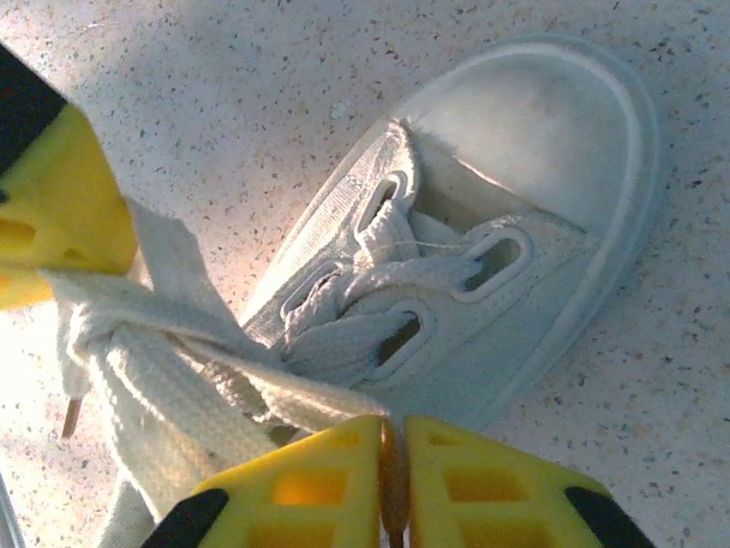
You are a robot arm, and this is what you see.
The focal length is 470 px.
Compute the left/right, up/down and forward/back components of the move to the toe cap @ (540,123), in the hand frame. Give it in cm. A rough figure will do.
It's 4 cm to the right, 5 cm up and 6 cm forward.
